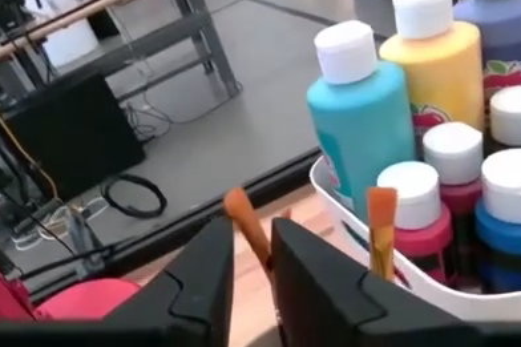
Across and up/down, how far is the yellow bottle at pixel (433, 45) from where the TCP is pointing, in centimetres? It needs 10.1 cm to the right and 3.8 cm up.
Must the jaws be moved left so they line up with the teal bottle at pixel (358, 99)? Reply YES or NO. NO
How far are the fingers' ends from the paintbrush at pixel (384, 212), in centimetres? Something like 3.9 cm.
Up or down, going by the wrist camera, to point the end effector at the teal bottle at pixel (358, 99)? It has to go up to point at the teal bottle at pixel (358, 99).
How far past the fingertips, in the pointing direction, is the teal bottle at pixel (358, 99), in centimetres? Looks like 11.0 cm.
